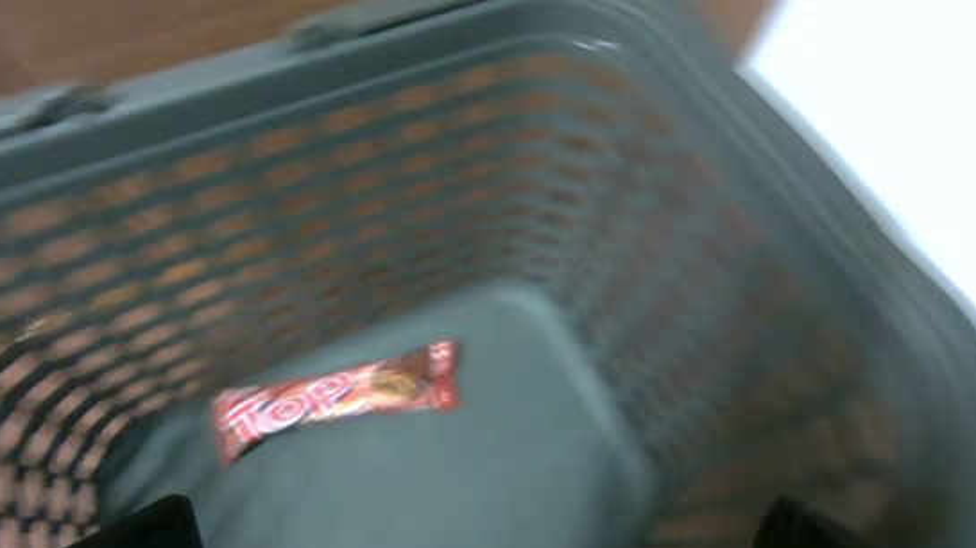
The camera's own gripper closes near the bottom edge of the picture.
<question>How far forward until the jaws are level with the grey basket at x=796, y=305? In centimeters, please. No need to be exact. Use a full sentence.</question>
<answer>Along the tool axis, the grey basket sits beyond the tool tip by 16 cm.</answer>
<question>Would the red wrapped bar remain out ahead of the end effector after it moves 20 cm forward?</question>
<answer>Yes.</answer>
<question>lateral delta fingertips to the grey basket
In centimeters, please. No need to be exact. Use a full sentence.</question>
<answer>Compared with the fingertips, the grey basket sits off to the side by 14 cm to the right.</answer>
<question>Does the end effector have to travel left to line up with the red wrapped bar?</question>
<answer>Yes.</answer>
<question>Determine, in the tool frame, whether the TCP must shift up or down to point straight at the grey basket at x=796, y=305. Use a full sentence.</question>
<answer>For pointing at the grey basket at x=796, y=305, the required vertical shift in the gripper frame is down.</answer>
